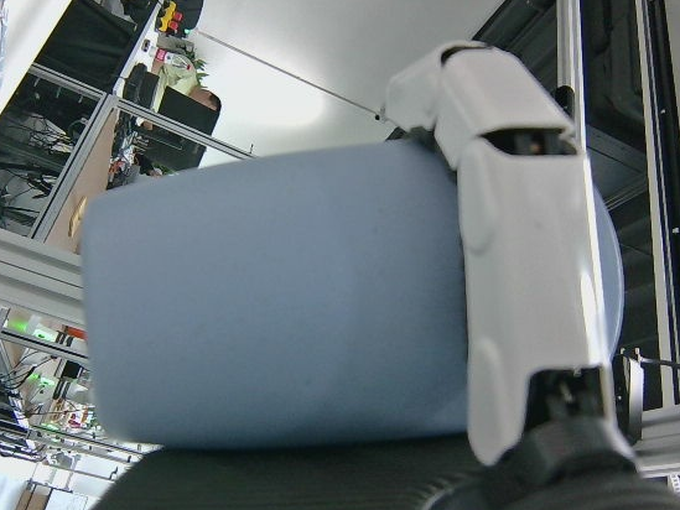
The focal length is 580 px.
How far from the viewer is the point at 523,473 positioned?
0.236 feet

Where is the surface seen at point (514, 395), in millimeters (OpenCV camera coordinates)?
(23, 19, 76)

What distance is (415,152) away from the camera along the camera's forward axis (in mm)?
103

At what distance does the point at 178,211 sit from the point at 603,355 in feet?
0.226

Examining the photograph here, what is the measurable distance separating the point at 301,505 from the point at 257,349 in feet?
0.081

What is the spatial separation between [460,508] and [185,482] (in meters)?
0.042

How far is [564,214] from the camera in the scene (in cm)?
8.2

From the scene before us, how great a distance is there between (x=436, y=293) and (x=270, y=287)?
1.07 inches

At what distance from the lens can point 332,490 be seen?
3.40 inches

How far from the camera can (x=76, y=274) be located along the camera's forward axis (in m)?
0.531

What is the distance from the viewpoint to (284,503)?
3.27 inches

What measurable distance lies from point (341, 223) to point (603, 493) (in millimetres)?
54

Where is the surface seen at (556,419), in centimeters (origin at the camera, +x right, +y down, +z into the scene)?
(2.8, 2.1, 7.4)

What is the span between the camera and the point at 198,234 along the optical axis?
0.095 metres

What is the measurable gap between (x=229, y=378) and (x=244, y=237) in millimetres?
23

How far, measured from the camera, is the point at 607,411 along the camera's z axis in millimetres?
74

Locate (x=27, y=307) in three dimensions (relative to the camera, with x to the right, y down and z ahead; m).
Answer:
(-0.281, 0.047, 0.510)

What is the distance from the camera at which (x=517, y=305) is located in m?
0.078
